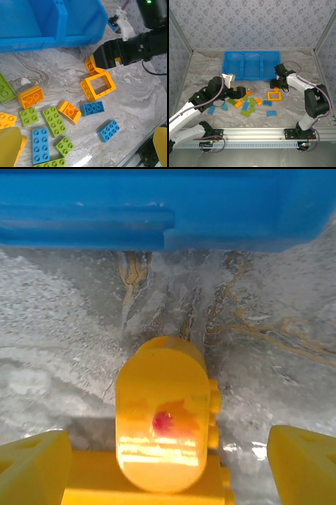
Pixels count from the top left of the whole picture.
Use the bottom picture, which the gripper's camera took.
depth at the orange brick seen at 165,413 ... 10.9 cm.
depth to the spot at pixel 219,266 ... 12.9 cm.
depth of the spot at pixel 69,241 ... 10.4 cm.
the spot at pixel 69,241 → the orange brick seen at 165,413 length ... 7.7 cm.
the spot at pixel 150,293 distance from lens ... 13.4 cm.
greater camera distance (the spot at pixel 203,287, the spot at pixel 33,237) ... The spot at pixel 203,287.
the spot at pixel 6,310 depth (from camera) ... 14.1 cm.
